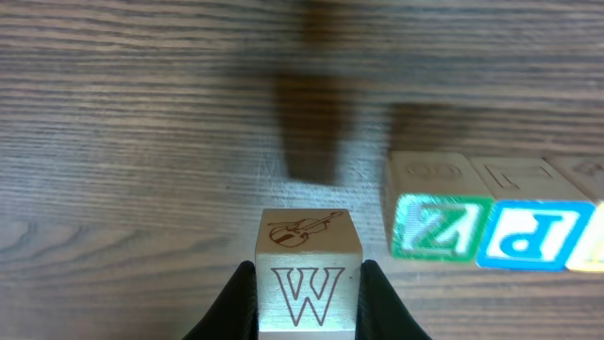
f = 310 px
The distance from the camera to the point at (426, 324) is 17.9 cm.
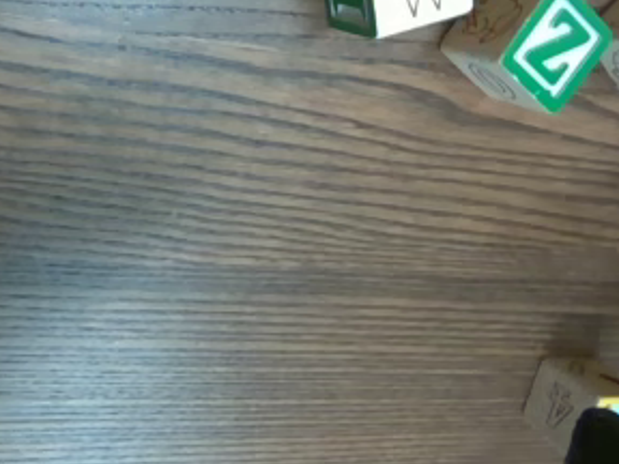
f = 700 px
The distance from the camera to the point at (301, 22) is 21.3 cm.
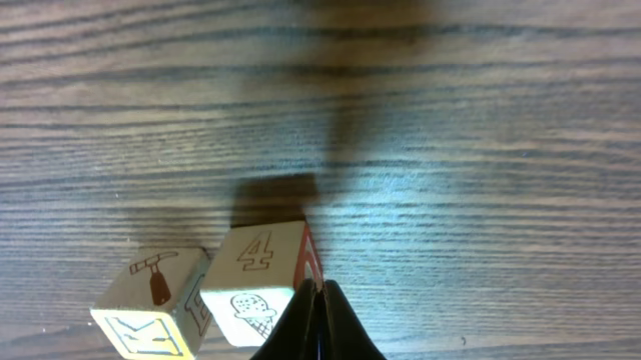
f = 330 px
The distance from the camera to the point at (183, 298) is 11.3 cm.
